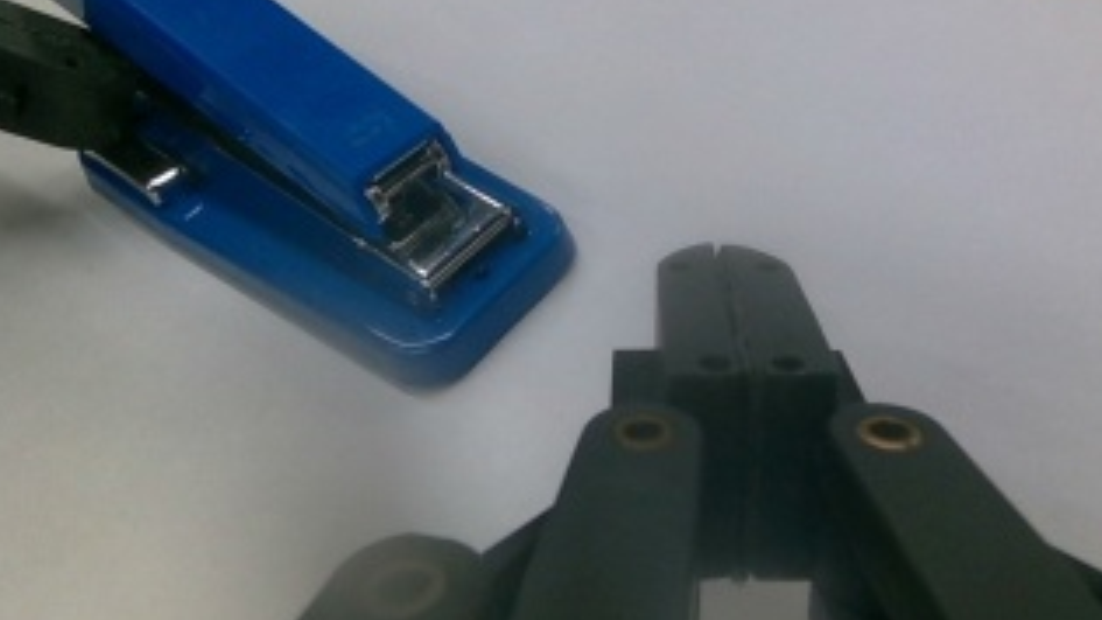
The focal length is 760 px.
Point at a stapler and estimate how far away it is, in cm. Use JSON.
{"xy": [250, 145], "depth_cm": 15.3}
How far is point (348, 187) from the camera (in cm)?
14.0
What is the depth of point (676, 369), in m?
0.076
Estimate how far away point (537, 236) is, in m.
0.162
